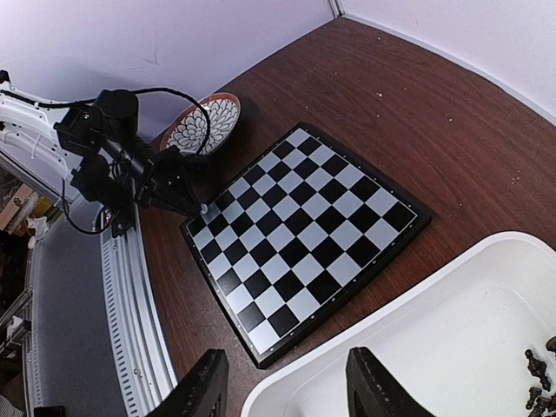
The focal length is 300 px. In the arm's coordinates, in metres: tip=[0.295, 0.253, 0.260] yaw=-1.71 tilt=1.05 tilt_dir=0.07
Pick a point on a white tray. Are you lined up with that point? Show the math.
White tray: at (453, 339)
Going straight down, the gripper lands at: (366, 372)
Offset right in the image ≈ 0.101 m
Offset up in the image ≈ 0.019 m
Image right, in the arm's axes = (cos(yaw), sin(yaw)) = (cos(-1.71), sin(-1.71)) = (-0.139, -0.990)
Image up, in the arm's axes = (-sin(yaw), cos(yaw)) = (0.990, -0.139)
Move = offset right · image right + offset up · image up = 0.101 · (-0.139, -0.990) + 0.019 · (0.990, -0.139) = (0.005, -0.103) m
Goal = tip + move = (0.295, 0.253) + (0.005, -0.103) = (0.300, 0.150) m
Length of the move = √(0.005² + (-0.103)²) = 0.103 m
Lined up (within 0.02 m)? 0.103 ≥ 0.02, so no
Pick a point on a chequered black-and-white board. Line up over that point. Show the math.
Chequered black-and-white board: at (311, 221)
Going straight down, the gripper lands at: (366, 372)
Offset right in the image ≈ -0.047 m
Offset up in the image ≈ 0.197 m
Image right, in the arm's axes = (cos(yaw), sin(yaw)) = (cos(-1.71), sin(-1.71)) = (-0.139, -0.990)
Image up, in the arm's axes = (-sin(yaw), cos(yaw)) = (0.990, -0.139)
Move = offset right · image right + offset up · image up = -0.047 · (-0.139, -0.990) + 0.197 · (0.990, -0.139) = (0.202, 0.019) m
Goal = tip + move = (0.295, 0.253) + (0.202, 0.019) = (0.497, 0.272) m
Length of the move = √(0.202² + 0.019²) = 0.203 m
Lined up already (within 0.02 m)? 0.203 ≥ 0.02, so no
